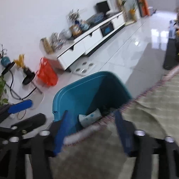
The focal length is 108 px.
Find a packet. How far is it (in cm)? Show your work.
Position in the image: (90, 116)
Opposite edges: (79, 122), (101, 114)
Apparent size = √((101 − 79)² + (122 − 114)²) = 23 px
Actual size ≈ 7.7 cm
Distance = focal length × actual size ÷ apparent size = 108 × 7.7 ÷ 23 = 36.2 cm
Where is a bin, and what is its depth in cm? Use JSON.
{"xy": [75, 87], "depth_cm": 33.6}
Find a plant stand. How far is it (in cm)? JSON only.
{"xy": [8, 68], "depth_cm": 101.8}
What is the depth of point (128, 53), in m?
1.492
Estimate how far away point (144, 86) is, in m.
1.010
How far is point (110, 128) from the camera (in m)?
0.133
